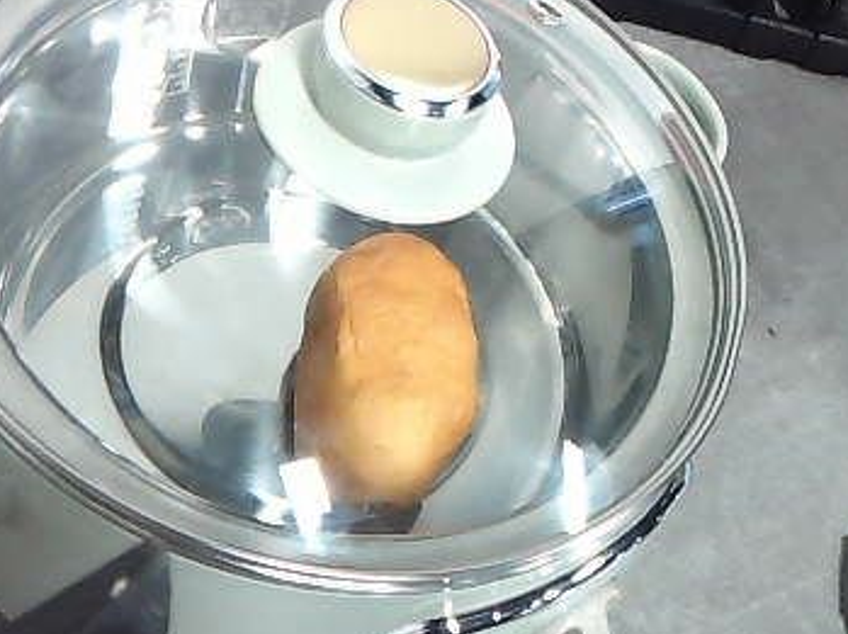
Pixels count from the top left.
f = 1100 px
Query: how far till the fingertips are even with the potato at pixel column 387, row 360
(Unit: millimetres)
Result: The potato at pixel column 387, row 360: 200 mm.
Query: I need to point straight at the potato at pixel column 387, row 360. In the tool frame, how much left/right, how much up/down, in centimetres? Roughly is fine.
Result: It's 4 cm to the left and 6 cm down in the gripper's frame.
